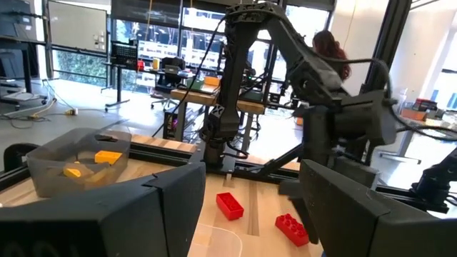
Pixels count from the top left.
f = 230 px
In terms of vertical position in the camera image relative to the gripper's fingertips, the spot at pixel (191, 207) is further down.
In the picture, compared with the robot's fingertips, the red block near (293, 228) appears lower.
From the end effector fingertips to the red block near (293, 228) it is 0.376m.
